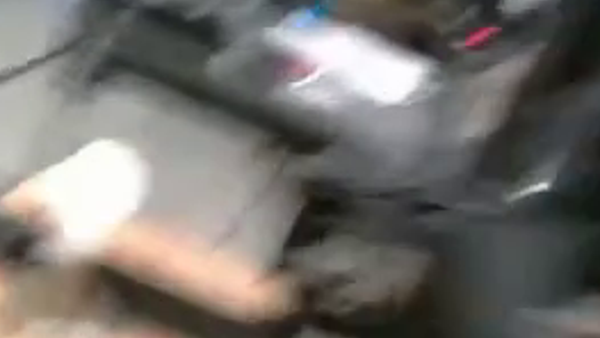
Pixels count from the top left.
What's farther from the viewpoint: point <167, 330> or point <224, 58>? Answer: point <224, 58>
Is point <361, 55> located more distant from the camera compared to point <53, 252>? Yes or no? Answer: yes
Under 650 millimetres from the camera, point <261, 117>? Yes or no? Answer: no
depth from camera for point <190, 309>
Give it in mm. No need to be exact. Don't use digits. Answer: six hundred twenty-one millimetres
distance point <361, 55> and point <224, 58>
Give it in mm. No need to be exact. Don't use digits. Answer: two hundred fifty-five millimetres
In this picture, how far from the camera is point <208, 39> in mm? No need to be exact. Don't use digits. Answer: nine hundred twenty-six millimetres
